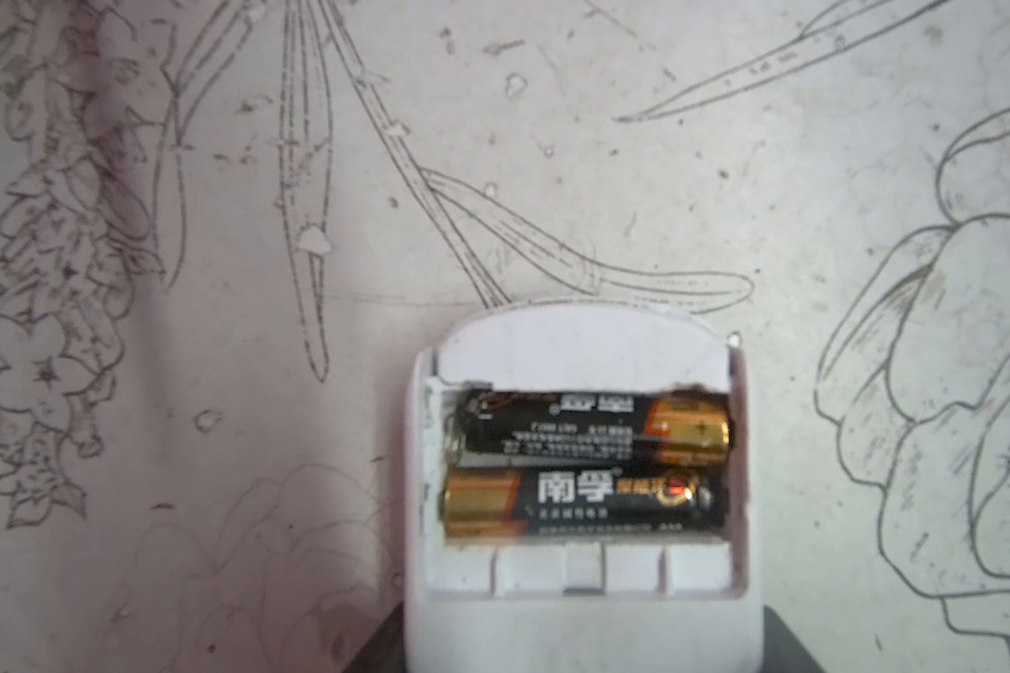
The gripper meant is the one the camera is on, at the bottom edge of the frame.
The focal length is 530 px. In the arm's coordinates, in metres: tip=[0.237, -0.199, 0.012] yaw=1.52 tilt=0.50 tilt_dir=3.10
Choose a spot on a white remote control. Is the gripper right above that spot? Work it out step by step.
White remote control: at (582, 659)
Where the gripper would land: (579, 641)
Gap right in the picture: about 0.001 m
Gap up in the picture: about 0.006 m, after correcting for the viewing angle (in raw pixels, the point is below the landing spot)
Picture right, in the arm's axes = (cos(yaw), sin(yaw)) = (cos(1.52), sin(1.52)) = (0.051, 0.999)
Picture up, in the arm's axes = (-sin(yaw), cos(yaw)) = (-0.999, 0.051)
Move = gap right * picture right + gap up * picture up = 0.001 * (0.051, 0.999) + 0.006 * (-0.999, 0.051) = (-0.006, 0.001) m
Goal = tip + move = (0.237, -0.199) + (-0.006, 0.001) = (0.231, -0.198) m
Length of the move = sqrt((-0.006)^2 + 0.001^2) = 0.006 m
Lined up (within 0.02 m)? 0.006 < 0.02, so yes
